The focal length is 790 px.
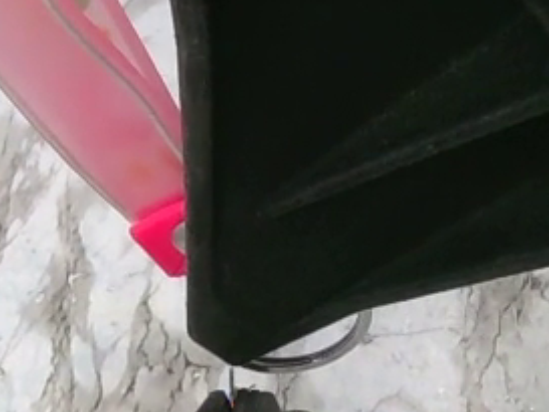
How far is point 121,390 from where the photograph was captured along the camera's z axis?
345 mm

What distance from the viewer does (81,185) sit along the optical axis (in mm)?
412

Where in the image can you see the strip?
(27, 1)

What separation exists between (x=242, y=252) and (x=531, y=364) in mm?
214

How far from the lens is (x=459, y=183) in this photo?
0.353 ft

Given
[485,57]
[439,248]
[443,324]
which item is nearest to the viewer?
[485,57]

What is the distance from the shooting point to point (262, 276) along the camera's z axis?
120mm

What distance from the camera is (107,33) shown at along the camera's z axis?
0.370 feet

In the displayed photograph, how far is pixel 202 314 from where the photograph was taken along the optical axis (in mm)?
126

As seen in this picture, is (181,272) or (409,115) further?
(181,272)

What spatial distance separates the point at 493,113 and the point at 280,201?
33mm

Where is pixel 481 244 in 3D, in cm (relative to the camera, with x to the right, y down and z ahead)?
(2.8, 0.5, 10.8)

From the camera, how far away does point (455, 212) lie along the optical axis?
0.361 ft

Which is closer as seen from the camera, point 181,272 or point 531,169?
point 531,169

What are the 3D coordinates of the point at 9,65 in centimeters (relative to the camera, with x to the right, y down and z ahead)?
(-3.6, -1.9, 11.1)

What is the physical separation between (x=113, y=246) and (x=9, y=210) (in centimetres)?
7.2

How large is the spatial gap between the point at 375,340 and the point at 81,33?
23.4 cm

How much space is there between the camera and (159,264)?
0.128 metres

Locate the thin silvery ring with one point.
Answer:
(314, 358)
